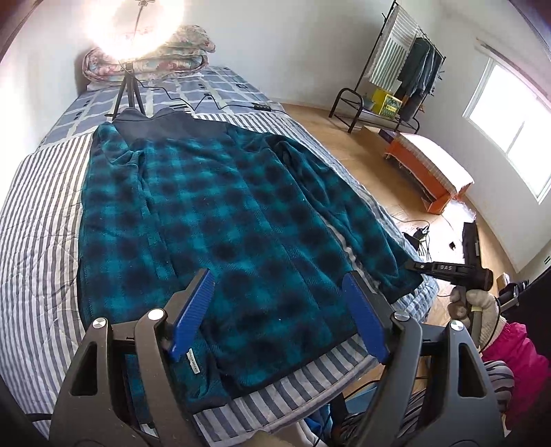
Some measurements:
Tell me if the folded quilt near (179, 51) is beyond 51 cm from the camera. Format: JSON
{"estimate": true}
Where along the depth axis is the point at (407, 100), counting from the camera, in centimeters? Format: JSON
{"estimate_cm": 203.3}
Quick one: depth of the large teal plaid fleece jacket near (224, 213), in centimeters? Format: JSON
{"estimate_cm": 36.1}
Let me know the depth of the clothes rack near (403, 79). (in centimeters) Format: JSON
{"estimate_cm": 176.3}
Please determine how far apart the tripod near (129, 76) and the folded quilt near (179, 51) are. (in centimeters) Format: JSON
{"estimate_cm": 63.1}
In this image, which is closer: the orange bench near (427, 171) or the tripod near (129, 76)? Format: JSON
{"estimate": "tripod"}
